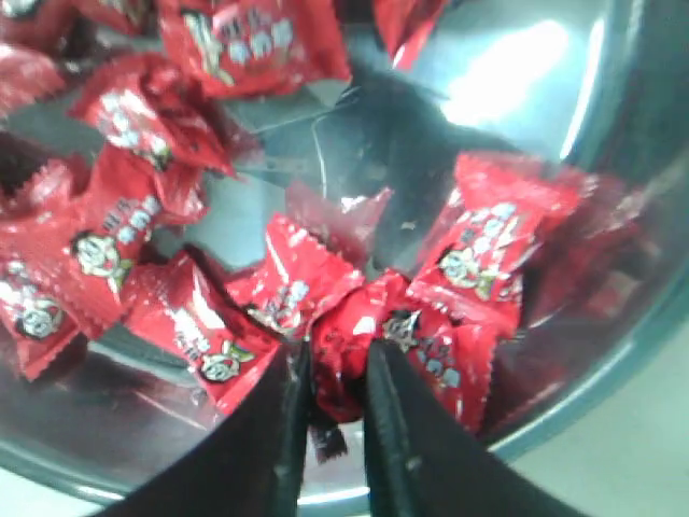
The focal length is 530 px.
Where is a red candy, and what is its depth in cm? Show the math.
Position in the image: (244, 47)
Edges: (166, 48), (345, 48)
Span in pixels = 345 - 166 = 179 px
Real span ~ 4.0 cm
Depth = focal length * real span / span in pixels = 530 * 4.0 / 179 = 11.8 cm
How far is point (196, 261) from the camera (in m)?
0.157
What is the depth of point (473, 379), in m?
0.131
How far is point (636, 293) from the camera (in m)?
0.116
